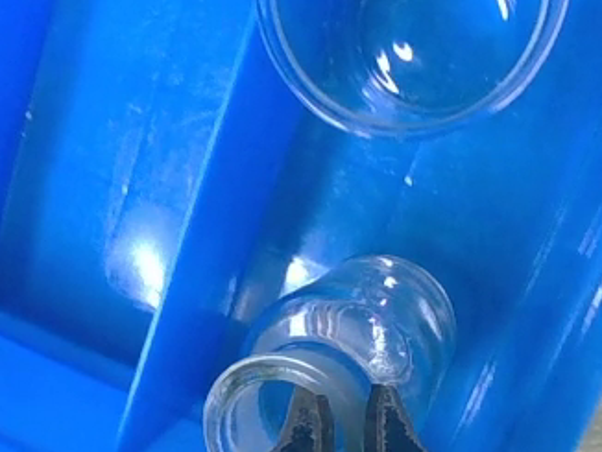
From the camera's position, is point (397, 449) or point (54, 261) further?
point (54, 261)

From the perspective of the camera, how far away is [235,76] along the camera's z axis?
0.520 ft

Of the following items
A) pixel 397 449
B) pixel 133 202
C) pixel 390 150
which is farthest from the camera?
pixel 133 202

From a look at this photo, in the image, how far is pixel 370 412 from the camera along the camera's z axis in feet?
0.411

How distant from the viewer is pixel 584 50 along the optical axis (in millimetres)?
193

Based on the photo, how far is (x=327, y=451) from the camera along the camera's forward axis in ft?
0.353

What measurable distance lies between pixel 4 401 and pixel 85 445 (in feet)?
0.086

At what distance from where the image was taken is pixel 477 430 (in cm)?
20.7

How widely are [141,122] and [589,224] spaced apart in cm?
13.5

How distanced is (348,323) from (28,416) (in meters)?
0.095

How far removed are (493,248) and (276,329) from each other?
0.081 meters

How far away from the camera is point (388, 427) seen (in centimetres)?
11.2

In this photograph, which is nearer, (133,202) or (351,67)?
(351,67)

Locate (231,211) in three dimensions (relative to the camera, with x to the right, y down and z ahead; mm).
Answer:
(-17, -3, 187)

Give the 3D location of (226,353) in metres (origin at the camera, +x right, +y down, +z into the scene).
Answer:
(-0.023, 0.040, 0.224)

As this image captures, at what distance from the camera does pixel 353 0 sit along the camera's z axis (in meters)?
0.208

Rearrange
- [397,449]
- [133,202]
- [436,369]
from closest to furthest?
[397,449]
[436,369]
[133,202]

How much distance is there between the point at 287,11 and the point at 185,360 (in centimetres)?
9.6

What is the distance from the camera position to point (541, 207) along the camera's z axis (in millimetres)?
199

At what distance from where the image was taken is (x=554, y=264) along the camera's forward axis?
0.199 meters

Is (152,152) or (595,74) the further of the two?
(152,152)

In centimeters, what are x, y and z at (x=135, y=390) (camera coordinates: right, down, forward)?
(-3.9, 3.9, 17.2)
